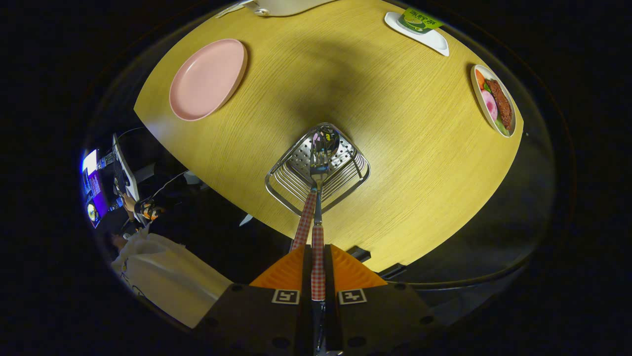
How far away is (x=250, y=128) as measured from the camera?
237mm

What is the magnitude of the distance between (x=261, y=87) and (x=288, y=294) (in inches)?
11.43

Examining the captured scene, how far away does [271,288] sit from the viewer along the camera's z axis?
0.072 meters

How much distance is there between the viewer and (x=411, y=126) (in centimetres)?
20.7

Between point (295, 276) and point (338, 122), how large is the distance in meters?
0.221

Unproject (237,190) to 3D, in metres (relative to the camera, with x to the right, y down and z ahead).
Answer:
(-0.166, 0.014, 0.296)

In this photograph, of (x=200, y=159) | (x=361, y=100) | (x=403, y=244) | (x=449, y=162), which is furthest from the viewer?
(x=403, y=244)

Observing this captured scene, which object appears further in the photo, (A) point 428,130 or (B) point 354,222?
(B) point 354,222

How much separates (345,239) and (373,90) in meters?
0.320

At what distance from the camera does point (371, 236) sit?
31.3 cm

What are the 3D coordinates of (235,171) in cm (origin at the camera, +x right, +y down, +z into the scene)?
(-16.2, -2.8, 27.7)

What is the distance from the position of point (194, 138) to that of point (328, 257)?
0.352 metres

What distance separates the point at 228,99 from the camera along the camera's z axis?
0.212 metres

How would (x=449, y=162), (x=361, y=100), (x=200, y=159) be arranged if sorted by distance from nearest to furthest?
(x=361, y=100)
(x=449, y=162)
(x=200, y=159)

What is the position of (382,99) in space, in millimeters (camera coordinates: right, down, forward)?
(91, -143, 194)

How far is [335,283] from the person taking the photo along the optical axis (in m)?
0.079

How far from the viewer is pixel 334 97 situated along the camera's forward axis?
20.2cm

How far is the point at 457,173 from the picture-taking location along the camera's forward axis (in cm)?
22.8

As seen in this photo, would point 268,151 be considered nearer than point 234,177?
Yes

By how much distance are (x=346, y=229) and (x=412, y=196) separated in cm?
14.8

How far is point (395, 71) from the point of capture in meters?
0.165

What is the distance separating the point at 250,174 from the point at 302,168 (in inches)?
4.09
